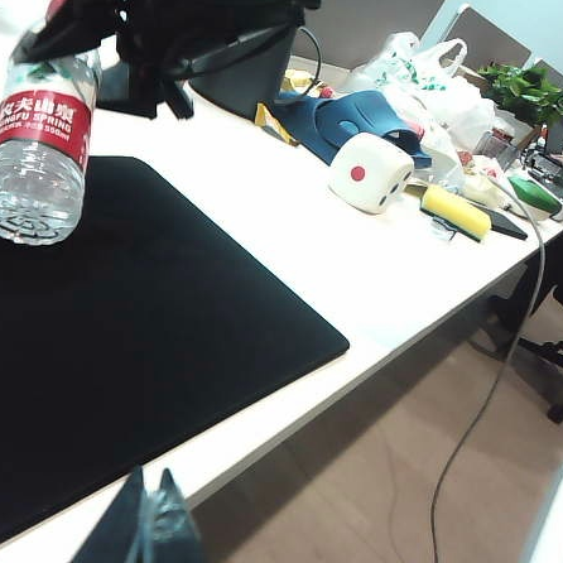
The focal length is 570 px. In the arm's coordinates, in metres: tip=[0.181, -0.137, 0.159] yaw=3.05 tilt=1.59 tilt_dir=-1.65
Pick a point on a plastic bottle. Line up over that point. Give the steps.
Plastic bottle: pixel (30, 191)
Spot straight below the gripper: below the picture
Gap right in the picture ≈ -0.077 m
Gap up in the picture ≈ 0.256 m
Picture right, in the arm's axes = (cos(yaw), sin(yaw)) = (cos(3.05), sin(3.05)) = (-0.996, 0.091)
Picture up, in the arm's axes = (-sin(yaw), cos(yaw)) = (-0.091, -0.996)
Move = gap right × picture right + gap up × picture up = -0.077 × (-0.996, 0.091) + 0.256 × (-0.091, -0.996) = (0.053, -0.262) m
Goal = tip + move = (0.181, -0.137) + (0.053, -0.262) = (0.234, -0.399) m
Length of the move = √(0.053² + (-0.262)²) = 0.267 m
Lined up before the move (within 0.02 m)? 0.267 ≥ 0.02, so no
